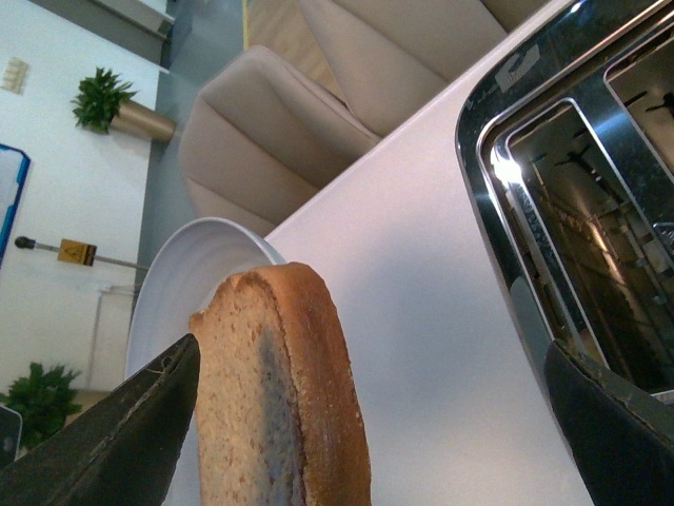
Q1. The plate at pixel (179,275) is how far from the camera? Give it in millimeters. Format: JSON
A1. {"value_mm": 250}

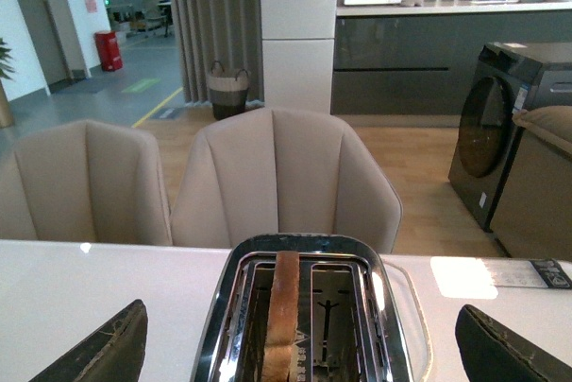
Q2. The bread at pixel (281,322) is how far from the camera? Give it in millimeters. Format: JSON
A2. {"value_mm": 255}

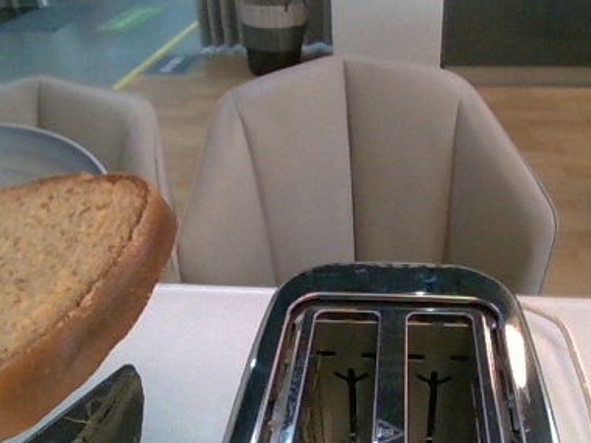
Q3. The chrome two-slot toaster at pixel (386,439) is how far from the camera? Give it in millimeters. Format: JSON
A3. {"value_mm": 281}

